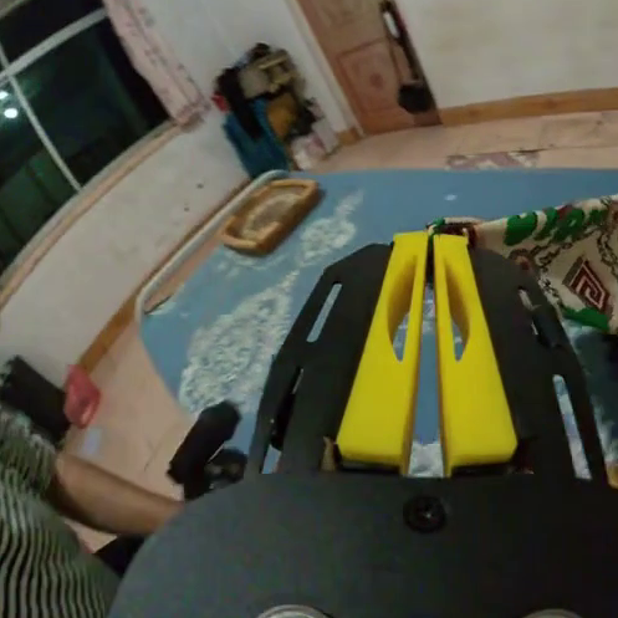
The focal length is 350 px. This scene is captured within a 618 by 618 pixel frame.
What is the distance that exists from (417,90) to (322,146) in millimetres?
1349

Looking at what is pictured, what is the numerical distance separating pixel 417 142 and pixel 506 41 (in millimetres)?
1221

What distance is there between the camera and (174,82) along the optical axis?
342.3 cm

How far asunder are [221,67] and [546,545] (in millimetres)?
4725

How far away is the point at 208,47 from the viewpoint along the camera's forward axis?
349.0 cm

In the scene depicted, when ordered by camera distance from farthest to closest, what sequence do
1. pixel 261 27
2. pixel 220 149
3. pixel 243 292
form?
pixel 220 149 → pixel 261 27 → pixel 243 292

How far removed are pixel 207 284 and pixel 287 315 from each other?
640 mm

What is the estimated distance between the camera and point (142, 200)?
3.675 meters

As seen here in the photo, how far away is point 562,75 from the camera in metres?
1.687

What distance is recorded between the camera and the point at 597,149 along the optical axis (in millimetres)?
1511

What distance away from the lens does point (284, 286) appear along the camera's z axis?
4.118ft

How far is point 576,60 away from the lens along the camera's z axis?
152.8 cm

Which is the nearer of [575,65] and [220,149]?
[575,65]

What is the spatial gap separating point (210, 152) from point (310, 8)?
77.47 inches

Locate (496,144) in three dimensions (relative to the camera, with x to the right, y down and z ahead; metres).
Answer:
(1.344, -1.216, 2.129)

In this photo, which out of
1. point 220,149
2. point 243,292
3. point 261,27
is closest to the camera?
point 243,292

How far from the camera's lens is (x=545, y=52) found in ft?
5.420

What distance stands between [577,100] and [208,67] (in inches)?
156.49

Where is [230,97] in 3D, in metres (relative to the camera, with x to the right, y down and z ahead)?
(-0.992, -2.192, 3.421)

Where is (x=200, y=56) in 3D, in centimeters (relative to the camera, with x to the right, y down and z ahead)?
(-150.7, -281.1, 349.1)

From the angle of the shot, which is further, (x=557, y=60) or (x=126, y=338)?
(x=126, y=338)

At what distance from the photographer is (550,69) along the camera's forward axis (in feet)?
5.642
